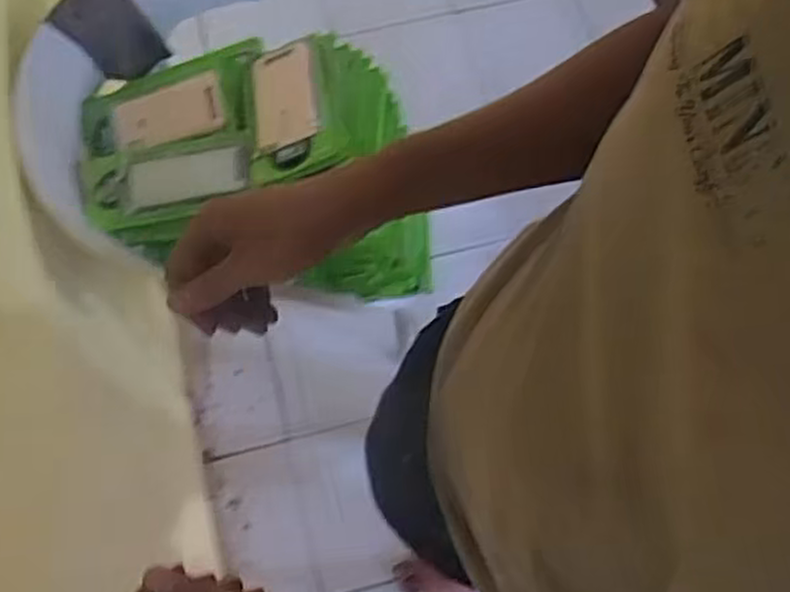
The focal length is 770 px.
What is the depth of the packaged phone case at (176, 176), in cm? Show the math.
Endpoints: (83, 194), (250, 168)
Actual size ≈ 20.7 cm
Size in the image = √((250 - 83)² + (194 - 168)²) = 169 px
Distance = focal length × actual size / size in the image = 770 × 20.7 / 169 = 94.3 cm
